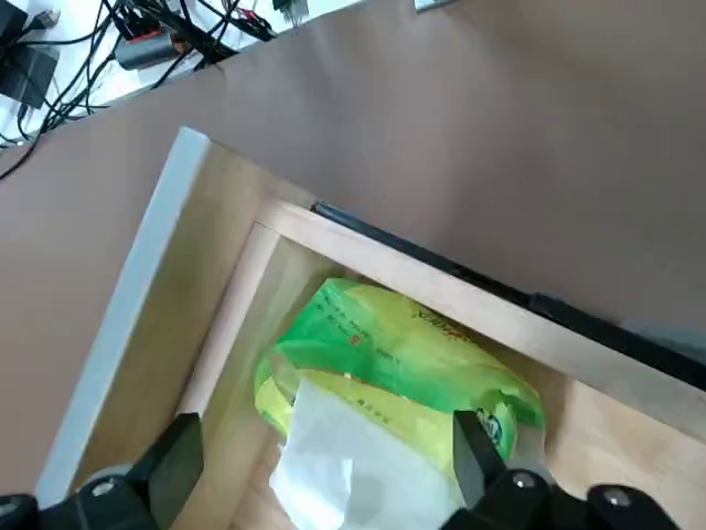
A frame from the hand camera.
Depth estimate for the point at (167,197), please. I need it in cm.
17.3 centimeters

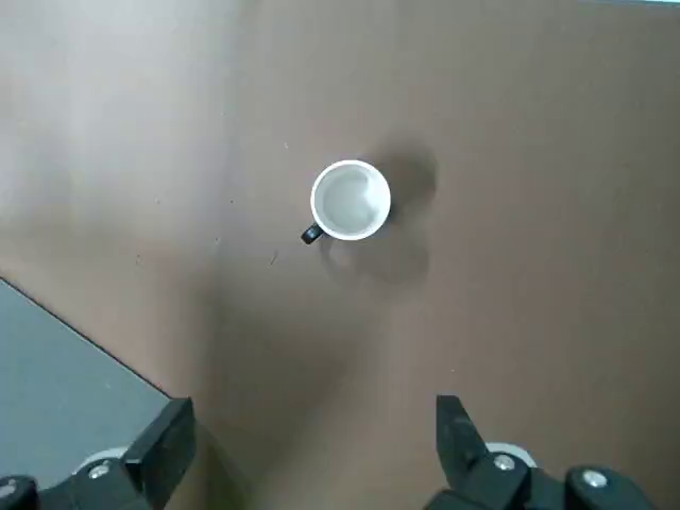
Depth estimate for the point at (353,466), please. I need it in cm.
61.6 centimeters

